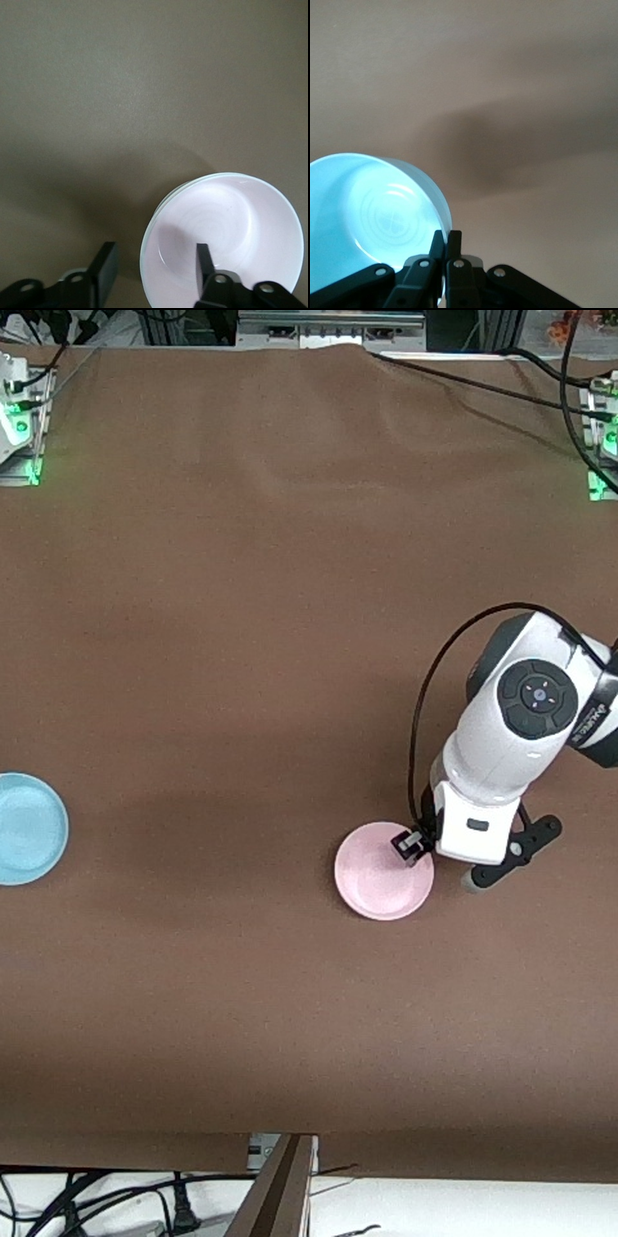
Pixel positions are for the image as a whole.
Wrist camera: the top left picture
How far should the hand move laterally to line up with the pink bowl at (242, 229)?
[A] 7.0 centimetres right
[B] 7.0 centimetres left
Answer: A
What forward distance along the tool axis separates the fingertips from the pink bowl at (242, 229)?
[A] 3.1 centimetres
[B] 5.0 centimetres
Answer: B
